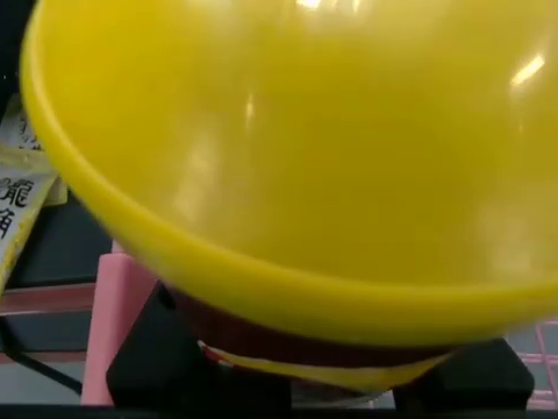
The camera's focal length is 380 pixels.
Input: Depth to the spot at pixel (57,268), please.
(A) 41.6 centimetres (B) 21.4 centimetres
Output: (A)
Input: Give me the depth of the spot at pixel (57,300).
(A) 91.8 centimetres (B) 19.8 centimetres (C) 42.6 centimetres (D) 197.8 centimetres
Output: (C)
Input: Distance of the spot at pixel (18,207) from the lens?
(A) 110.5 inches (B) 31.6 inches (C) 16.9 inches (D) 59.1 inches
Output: (C)
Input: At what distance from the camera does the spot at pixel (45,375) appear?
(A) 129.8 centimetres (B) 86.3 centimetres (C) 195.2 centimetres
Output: (B)
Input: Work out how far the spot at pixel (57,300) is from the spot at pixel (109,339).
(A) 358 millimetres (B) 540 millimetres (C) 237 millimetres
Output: (A)
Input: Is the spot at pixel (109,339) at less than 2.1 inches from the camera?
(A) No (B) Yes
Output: (A)
